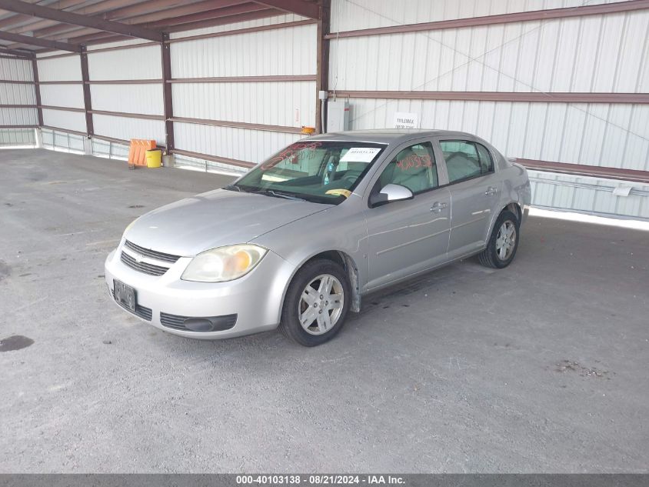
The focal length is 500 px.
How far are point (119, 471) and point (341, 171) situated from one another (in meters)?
2.68

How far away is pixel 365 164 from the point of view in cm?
408

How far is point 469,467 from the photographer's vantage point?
2.48m

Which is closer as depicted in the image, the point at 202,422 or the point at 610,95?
the point at 202,422

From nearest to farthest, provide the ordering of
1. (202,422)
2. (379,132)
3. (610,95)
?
(202,422) → (379,132) → (610,95)

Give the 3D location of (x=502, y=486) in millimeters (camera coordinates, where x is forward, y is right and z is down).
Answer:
(2348, 832, 1135)

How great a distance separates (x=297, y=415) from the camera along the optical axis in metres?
2.89

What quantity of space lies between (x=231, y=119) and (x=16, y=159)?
9.29 m

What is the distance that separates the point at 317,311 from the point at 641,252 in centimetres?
491

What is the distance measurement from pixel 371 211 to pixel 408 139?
87 centimetres

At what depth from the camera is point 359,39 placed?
34.5 feet

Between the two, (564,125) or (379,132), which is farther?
(564,125)

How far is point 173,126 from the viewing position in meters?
16.6

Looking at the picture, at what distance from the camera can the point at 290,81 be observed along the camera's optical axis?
39.8ft

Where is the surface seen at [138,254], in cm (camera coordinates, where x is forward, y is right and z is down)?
(351, -130, 8)

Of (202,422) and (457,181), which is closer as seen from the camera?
(202,422)

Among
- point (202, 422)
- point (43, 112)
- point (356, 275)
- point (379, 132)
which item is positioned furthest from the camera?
point (43, 112)

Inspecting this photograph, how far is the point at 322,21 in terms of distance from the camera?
10914 mm

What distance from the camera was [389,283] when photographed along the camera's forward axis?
13.6 ft

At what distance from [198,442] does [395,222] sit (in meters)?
2.21

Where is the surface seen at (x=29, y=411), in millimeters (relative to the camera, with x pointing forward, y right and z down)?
(2934, -1723, 979)

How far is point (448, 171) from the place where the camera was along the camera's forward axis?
4.61 meters

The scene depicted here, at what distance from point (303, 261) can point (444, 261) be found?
180 centimetres
